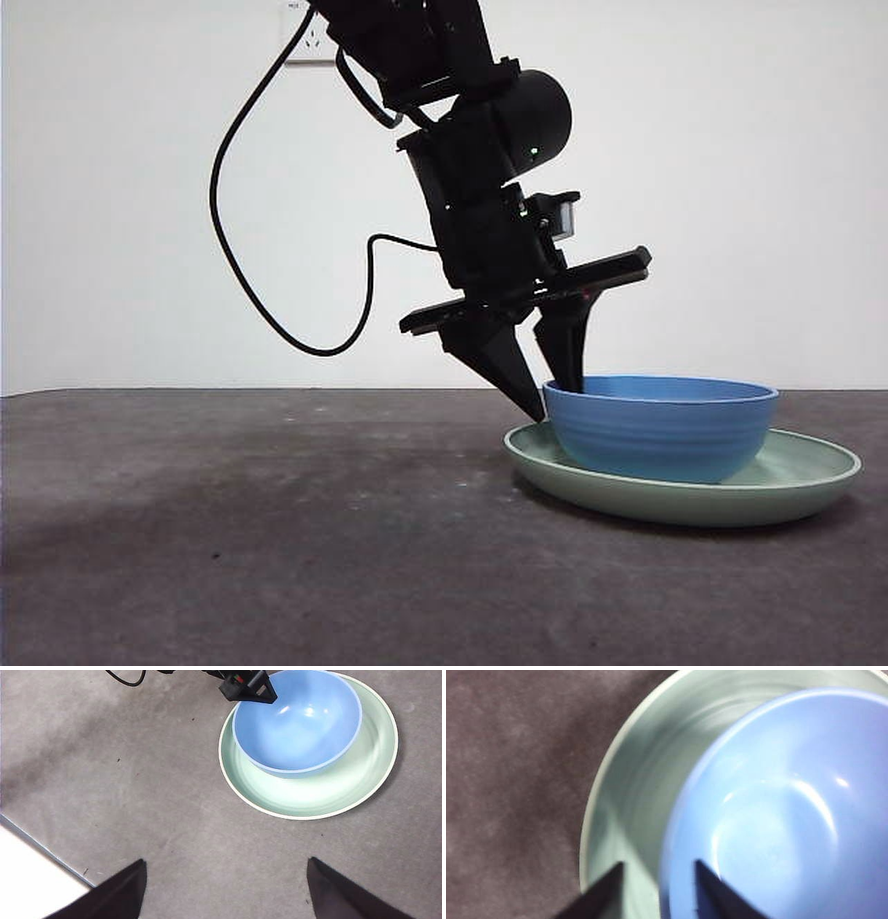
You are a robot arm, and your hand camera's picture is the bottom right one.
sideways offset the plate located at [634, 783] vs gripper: 1.3 cm to the left.
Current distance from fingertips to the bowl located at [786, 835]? Approx. 7.2 cm.
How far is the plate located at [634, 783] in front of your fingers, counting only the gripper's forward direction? Approx. 3.8 cm.
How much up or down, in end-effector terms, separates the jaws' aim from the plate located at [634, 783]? 2.1 cm up.
